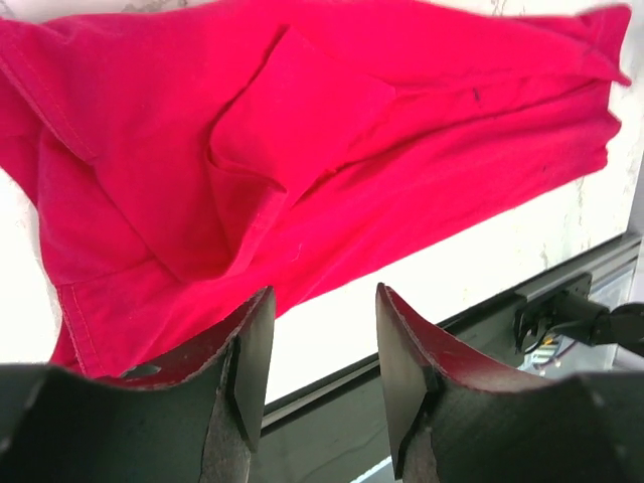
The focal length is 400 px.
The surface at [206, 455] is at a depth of 2.6 inches.
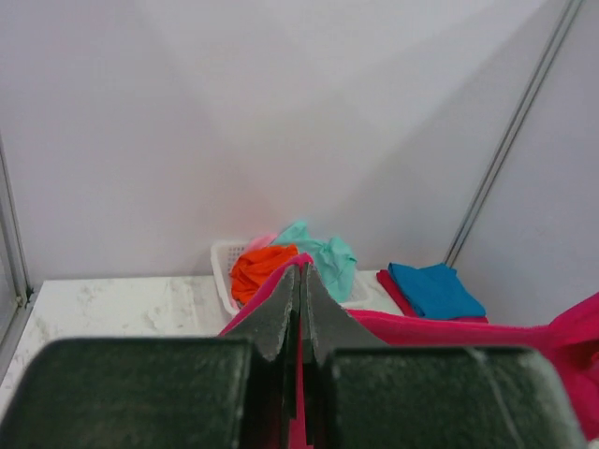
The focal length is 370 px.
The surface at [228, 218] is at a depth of 35.4 inches.
